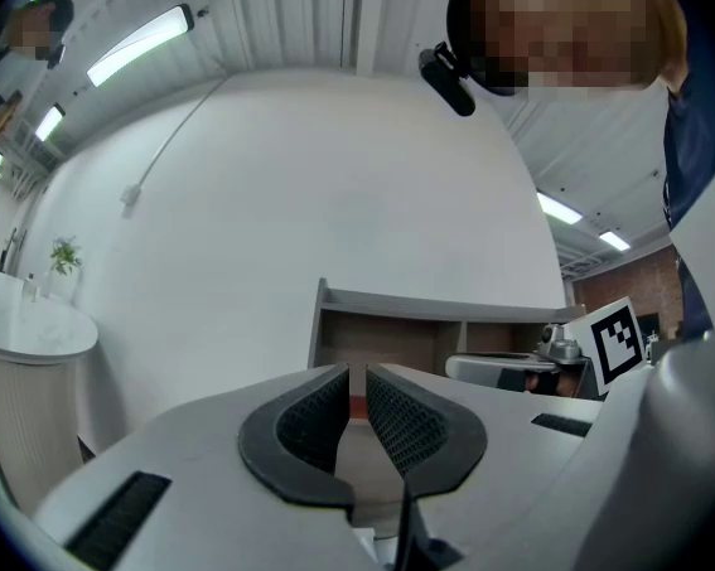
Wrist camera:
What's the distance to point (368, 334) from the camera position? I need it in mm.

about 489 mm

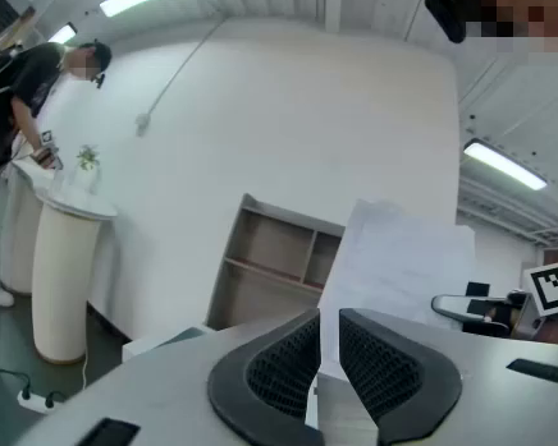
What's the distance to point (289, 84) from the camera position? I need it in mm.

about 999 mm

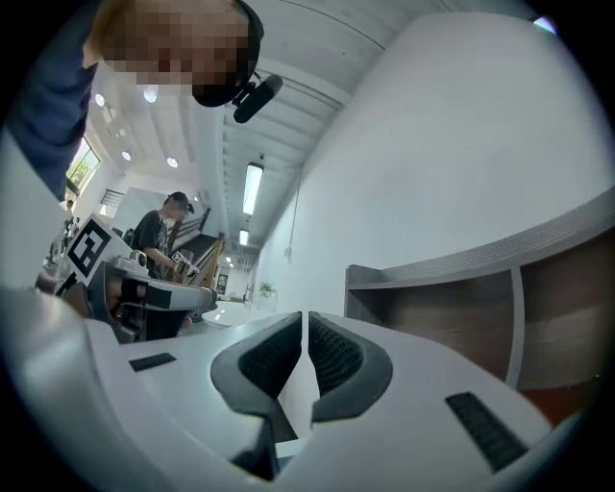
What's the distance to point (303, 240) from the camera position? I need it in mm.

about 1108 mm

